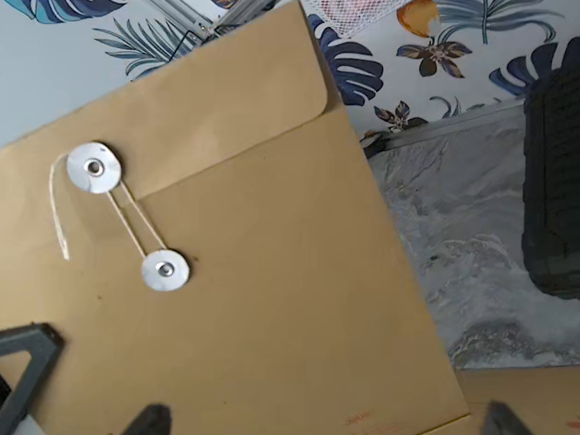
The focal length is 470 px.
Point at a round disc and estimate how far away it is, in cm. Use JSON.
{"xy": [94, 167], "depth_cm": 21.7}
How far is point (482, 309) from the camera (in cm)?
60.6
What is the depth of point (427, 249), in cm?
74.1
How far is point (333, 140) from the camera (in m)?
0.204
